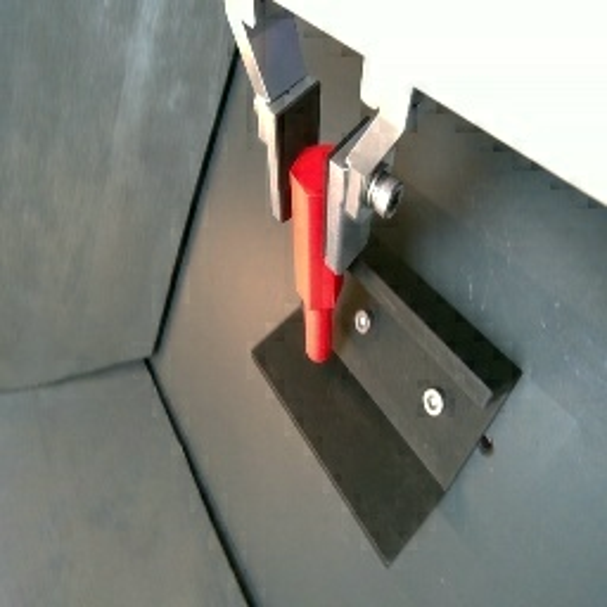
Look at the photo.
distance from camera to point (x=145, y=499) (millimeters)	336
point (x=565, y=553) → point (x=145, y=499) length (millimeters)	315
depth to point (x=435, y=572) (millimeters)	193
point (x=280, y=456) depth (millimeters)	271
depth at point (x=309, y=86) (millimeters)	135
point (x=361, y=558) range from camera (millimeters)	224
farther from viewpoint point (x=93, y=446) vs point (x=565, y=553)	point (x=93, y=446)
